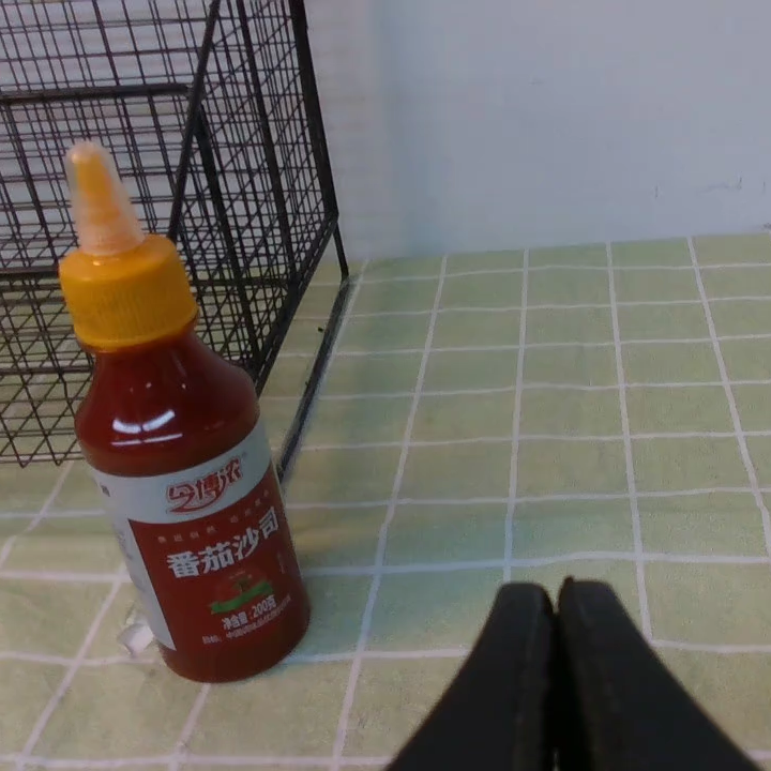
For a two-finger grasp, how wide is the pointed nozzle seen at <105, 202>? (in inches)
That'd be about 0.6 inches.

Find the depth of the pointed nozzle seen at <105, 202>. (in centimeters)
25.2 centimeters, roughly.

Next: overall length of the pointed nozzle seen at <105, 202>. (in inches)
Best guess, 1.1 inches.

